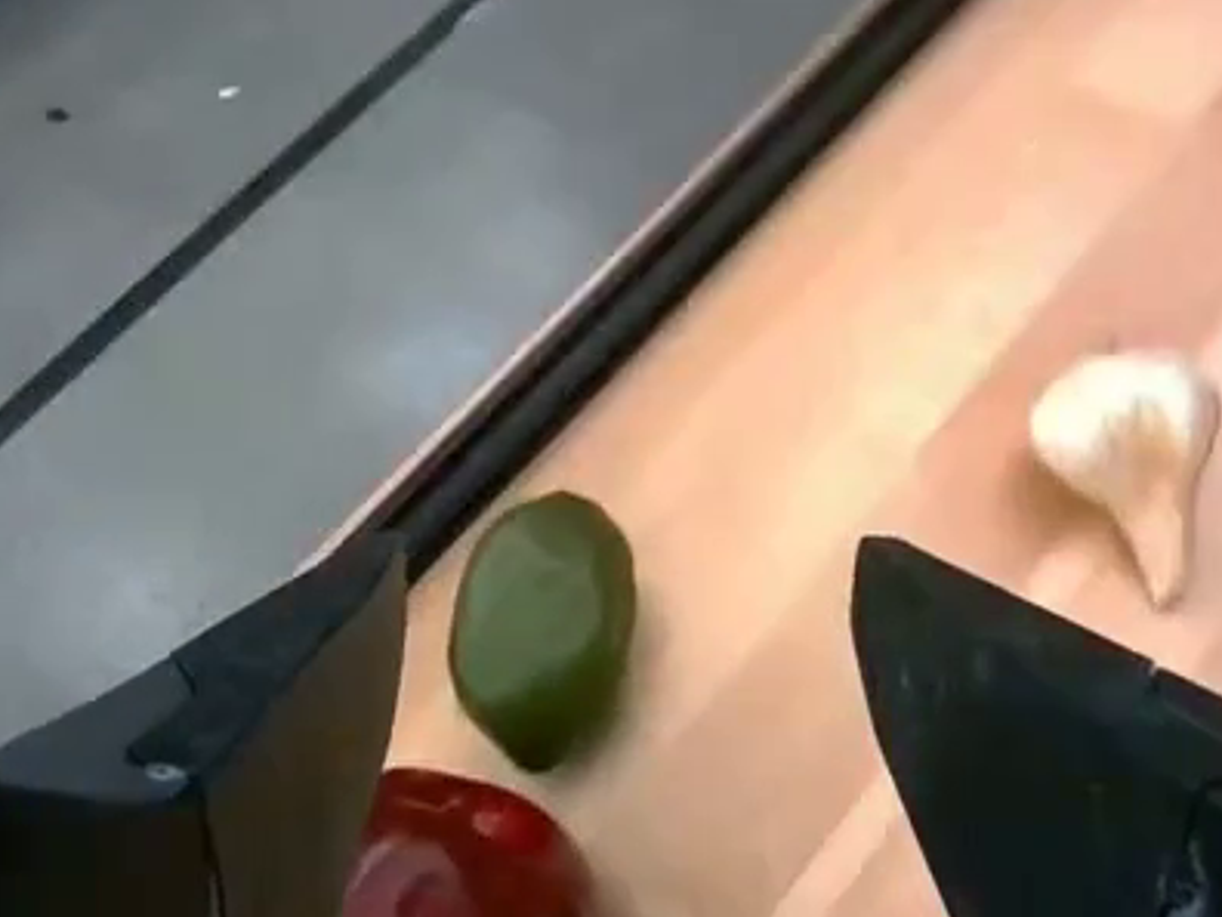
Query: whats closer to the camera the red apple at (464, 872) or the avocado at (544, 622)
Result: red apple
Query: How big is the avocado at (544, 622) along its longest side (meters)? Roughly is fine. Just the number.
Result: 0.08
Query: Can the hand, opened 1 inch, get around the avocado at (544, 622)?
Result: nope
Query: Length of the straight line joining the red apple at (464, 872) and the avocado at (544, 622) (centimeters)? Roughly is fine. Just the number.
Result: 7
